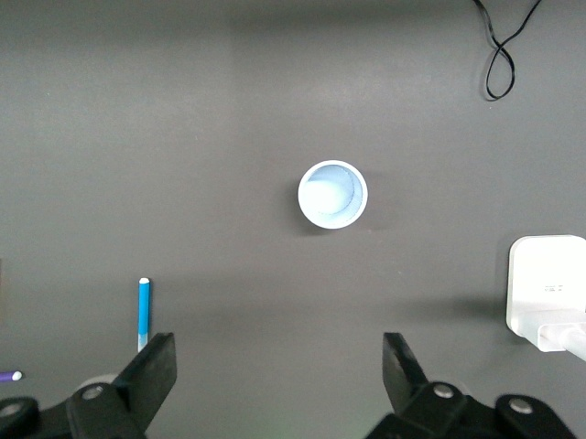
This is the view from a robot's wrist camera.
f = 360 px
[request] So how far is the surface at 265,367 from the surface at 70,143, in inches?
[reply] 19.2 in.
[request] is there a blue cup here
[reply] Yes.
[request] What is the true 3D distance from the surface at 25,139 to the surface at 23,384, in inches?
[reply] 16.9 in.
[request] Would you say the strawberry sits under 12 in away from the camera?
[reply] Not in this picture.
